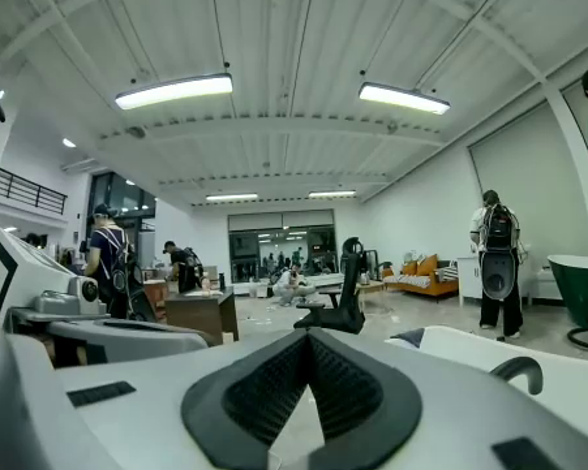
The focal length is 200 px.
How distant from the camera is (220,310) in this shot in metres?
2.191

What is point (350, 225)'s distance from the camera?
5.314 metres

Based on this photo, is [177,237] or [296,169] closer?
[296,169]

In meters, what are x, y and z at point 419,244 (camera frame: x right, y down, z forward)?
(2.795, 0.210, 3.917)

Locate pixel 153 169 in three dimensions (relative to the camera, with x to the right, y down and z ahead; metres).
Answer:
(-2.824, -1.284, 3.420)

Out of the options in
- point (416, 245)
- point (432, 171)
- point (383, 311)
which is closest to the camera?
point (383, 311)

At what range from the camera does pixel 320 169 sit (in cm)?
426.9

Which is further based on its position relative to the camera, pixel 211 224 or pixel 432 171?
pixel 211 224

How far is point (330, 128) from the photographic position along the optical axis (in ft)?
8.219

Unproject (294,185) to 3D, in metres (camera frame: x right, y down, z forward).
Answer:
(-0.006, -1.159, 4.529)

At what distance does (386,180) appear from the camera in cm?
455.7

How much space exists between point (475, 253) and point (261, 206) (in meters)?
4.824

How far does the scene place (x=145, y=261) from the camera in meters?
5.359

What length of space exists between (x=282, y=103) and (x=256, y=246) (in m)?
3.635

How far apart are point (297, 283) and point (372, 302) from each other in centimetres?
171.6

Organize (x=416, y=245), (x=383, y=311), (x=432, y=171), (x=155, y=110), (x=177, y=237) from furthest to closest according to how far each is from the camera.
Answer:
(x=177, y=237), (x=416, y=245), (x=432, y=171), (x=383, y=311), (x=155, y=110)

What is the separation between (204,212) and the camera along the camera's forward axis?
5.240 metres

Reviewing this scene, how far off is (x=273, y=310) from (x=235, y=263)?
1768 mm

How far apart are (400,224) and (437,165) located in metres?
1.734

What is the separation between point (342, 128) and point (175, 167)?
317.5cm

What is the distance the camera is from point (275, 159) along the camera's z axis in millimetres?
3683

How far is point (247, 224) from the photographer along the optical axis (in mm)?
5214

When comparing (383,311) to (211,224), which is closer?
(383,311)
